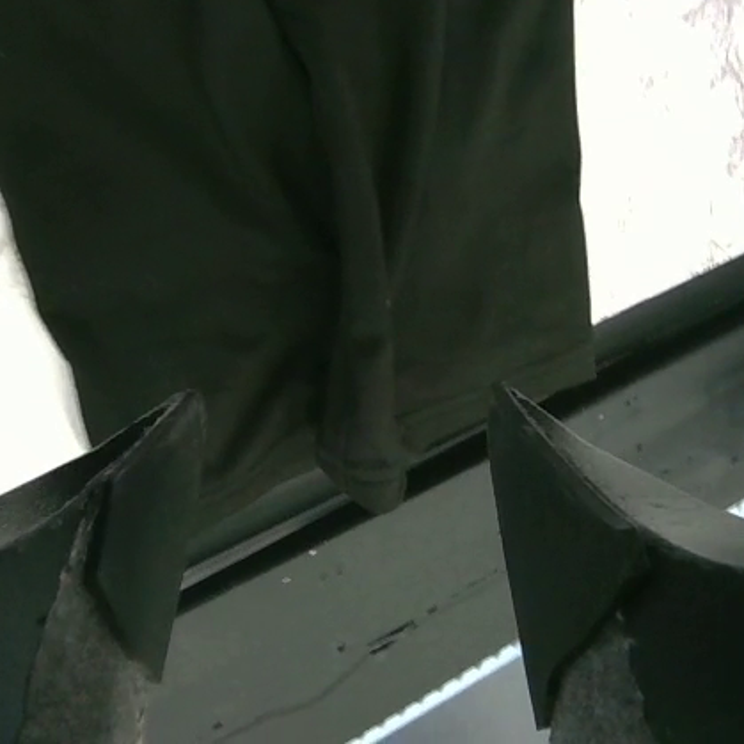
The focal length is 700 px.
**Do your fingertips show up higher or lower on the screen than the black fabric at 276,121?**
lower

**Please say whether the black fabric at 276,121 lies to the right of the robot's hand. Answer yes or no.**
no

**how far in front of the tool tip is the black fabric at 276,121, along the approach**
~9.1 cm

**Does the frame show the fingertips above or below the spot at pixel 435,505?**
above

